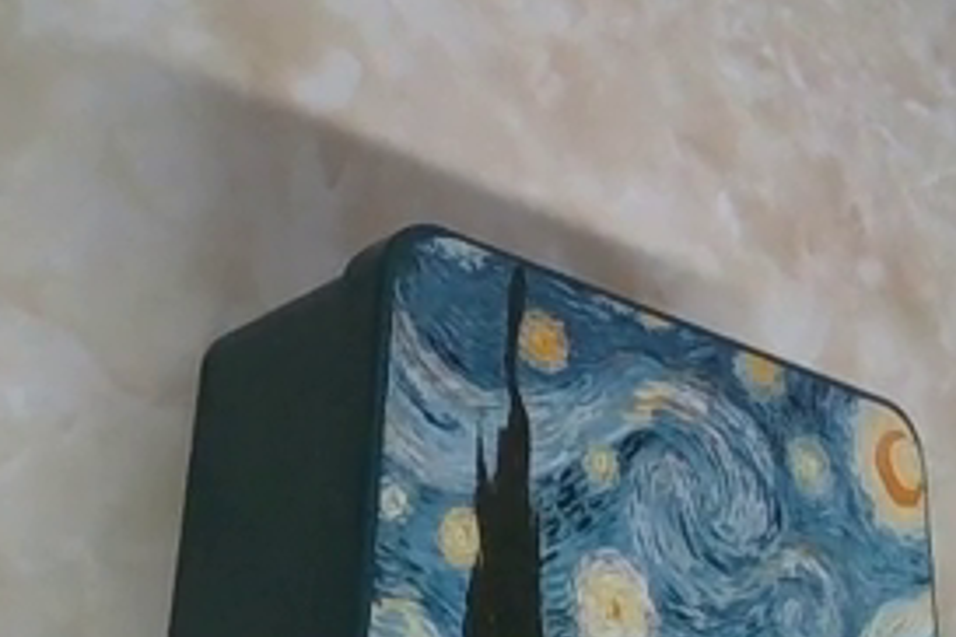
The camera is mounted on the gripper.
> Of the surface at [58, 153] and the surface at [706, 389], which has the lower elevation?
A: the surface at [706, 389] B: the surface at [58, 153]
B
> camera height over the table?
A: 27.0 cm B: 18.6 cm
A
